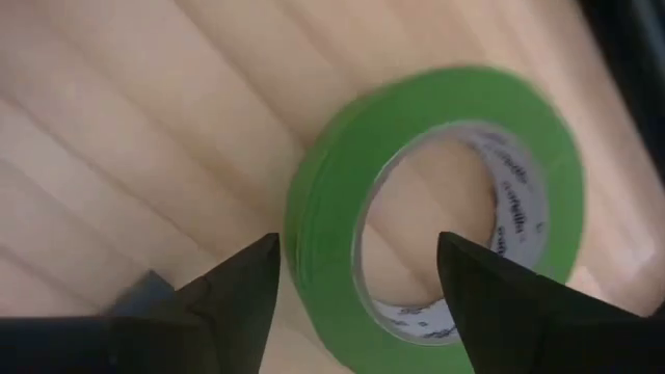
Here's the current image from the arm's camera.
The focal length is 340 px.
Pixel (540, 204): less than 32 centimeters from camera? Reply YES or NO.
YES

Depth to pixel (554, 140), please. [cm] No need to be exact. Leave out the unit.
13

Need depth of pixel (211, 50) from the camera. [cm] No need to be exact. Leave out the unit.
11

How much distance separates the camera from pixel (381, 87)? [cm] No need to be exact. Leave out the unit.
13

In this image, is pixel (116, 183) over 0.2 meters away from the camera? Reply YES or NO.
NO

